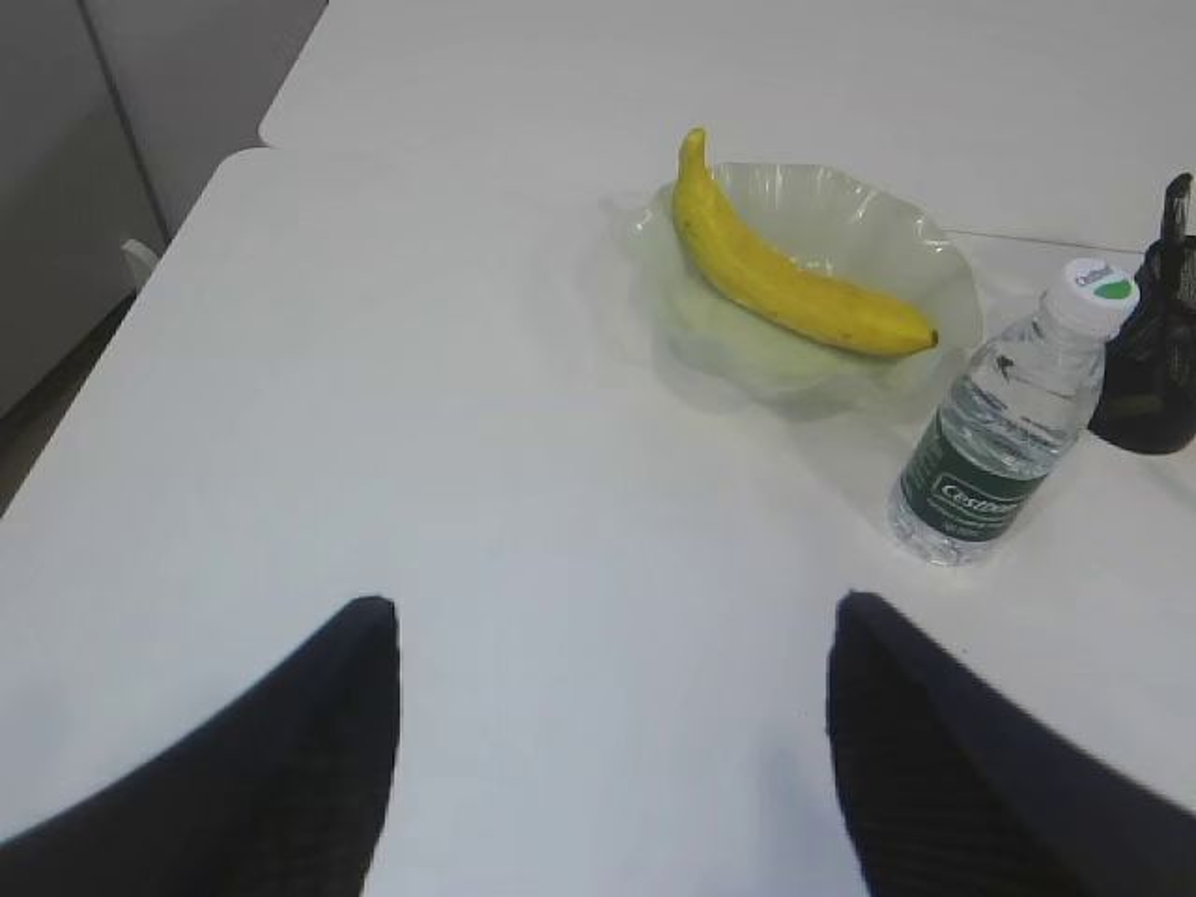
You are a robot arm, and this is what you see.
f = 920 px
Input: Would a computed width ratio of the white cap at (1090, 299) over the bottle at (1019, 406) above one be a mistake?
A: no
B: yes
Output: B
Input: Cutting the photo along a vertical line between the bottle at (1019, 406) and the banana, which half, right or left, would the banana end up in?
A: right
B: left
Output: B
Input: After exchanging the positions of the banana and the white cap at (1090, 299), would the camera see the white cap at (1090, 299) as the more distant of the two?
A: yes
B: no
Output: A
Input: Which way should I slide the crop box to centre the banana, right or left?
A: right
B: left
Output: A
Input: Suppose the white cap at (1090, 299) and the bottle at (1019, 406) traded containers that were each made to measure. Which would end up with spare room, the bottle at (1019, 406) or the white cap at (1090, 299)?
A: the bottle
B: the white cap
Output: B
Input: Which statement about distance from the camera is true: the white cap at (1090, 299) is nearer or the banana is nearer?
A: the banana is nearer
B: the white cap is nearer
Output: B
